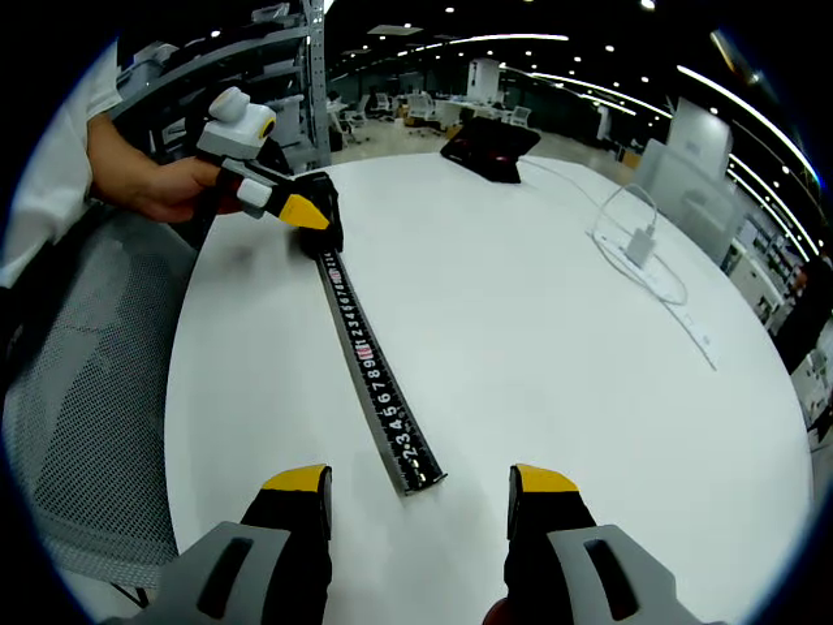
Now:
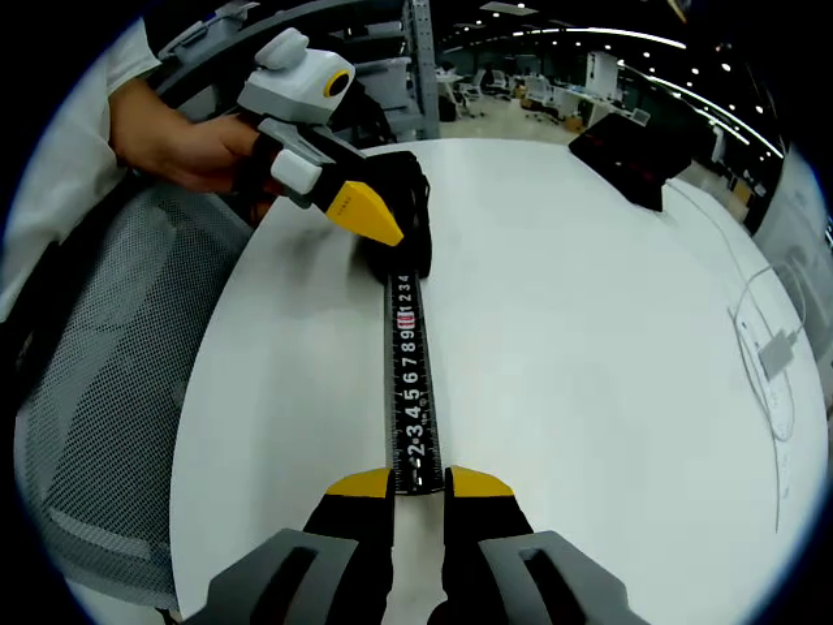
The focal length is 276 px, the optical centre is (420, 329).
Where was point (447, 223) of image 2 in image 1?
[351, 218]
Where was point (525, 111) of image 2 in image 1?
[408, 129]
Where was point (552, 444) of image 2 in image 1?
[452, 317]
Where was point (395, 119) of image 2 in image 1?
[290, 154]
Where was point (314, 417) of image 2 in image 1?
[287, 340]
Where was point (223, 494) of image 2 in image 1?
[220, 428]
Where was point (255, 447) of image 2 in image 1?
[244, 377]
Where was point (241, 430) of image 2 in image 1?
[229, 371]
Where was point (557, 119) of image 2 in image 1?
[440, 131]
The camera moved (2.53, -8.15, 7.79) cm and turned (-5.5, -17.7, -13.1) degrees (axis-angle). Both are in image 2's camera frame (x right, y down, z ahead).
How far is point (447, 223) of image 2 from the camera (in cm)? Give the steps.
In image 1: (351, 218)
Lens distortion: too large to triangulate
Depth ≈ 24.1 cm
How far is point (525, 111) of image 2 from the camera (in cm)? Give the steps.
In image 1: (408, 129)
Lens distortion: too large to triangulate
Depth ≈ 310.6 cm
